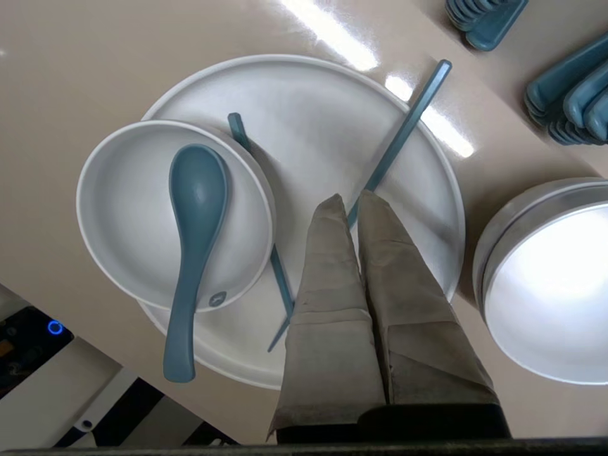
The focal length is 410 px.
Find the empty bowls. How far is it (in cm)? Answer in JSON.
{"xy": [581, 285], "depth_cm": 24.5}
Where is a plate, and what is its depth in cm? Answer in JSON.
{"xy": [322, 107], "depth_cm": 26.1}
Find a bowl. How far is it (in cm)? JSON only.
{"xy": [119, 209], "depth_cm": 26.0}
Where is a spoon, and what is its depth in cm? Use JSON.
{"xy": [195, 209], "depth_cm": 26.3}
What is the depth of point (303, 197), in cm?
28.3
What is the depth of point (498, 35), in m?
0.221
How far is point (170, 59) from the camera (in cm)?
26.6
